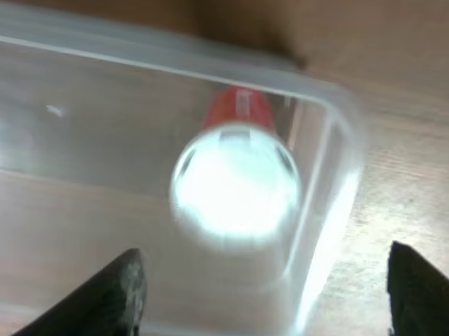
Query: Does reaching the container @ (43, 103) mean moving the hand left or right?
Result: left
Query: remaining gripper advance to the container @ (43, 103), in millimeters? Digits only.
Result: 159
